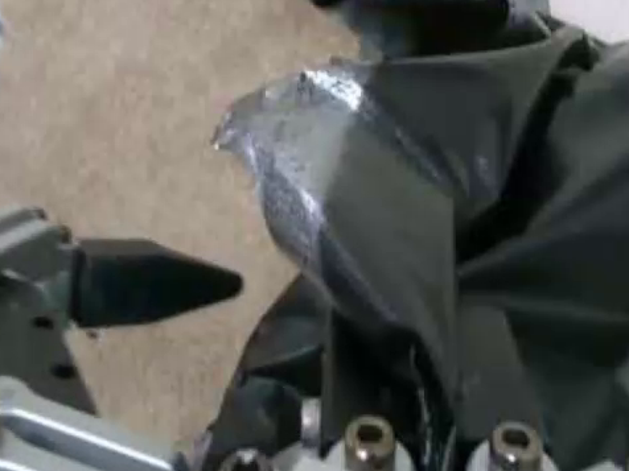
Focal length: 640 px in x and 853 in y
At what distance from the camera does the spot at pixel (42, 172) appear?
25.9 inches
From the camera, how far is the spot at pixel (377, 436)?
4.0 inches
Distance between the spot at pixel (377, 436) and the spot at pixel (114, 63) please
26.6 inches
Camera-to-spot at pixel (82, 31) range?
29.7 inches
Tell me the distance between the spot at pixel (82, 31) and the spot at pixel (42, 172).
6.3 inches
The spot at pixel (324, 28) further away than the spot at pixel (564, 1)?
Yes
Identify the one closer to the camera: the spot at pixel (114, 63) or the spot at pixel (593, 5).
The spot at pixel (593, 5)
